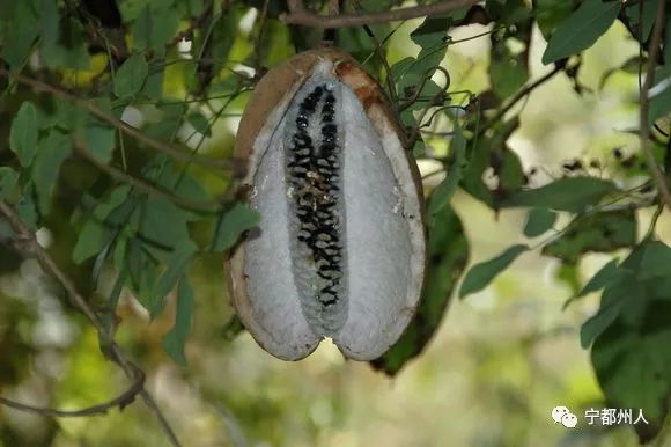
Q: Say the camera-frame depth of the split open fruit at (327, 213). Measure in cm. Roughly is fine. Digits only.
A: 64
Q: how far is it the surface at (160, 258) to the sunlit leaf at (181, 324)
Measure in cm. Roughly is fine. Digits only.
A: 5
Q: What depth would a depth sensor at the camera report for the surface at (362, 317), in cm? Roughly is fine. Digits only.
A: 65
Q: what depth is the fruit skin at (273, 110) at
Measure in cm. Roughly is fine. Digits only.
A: 61
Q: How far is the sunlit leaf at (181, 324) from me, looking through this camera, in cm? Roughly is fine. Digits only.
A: 69
